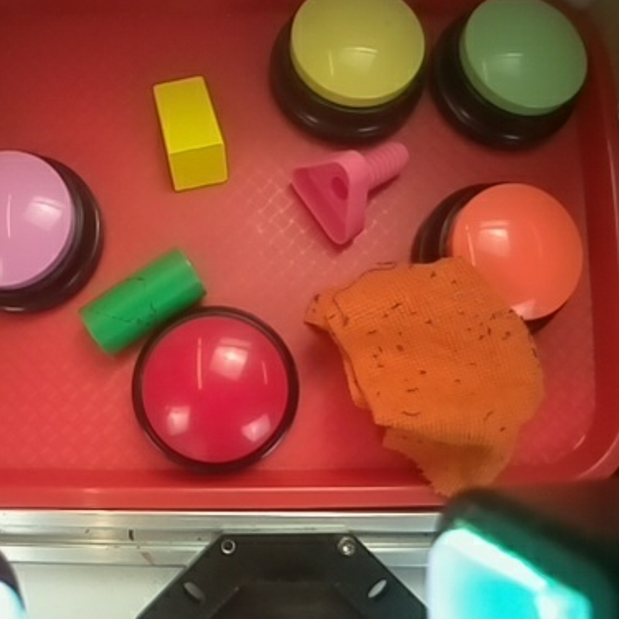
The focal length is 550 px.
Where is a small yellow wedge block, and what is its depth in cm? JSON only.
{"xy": [189, 131], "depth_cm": 28.7}
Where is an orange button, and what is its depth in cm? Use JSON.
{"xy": [512, 251], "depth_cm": 27.3}
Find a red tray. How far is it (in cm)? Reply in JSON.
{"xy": [15, 425], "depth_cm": 30.3}
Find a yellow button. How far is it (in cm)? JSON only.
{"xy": [355, 51], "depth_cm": 27.4}
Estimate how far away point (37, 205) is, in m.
0.280
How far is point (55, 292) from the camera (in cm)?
29.7
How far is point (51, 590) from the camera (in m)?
0.296
